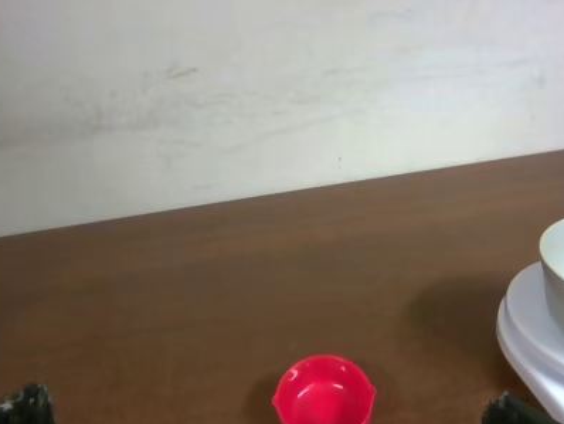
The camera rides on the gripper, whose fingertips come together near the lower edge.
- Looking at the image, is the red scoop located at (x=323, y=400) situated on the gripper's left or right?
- Right.
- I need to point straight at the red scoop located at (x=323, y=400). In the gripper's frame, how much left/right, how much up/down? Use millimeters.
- Right by 32 millimetres, down by 147 millimetres.
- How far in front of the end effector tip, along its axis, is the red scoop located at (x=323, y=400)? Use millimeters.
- 159 millimetres.
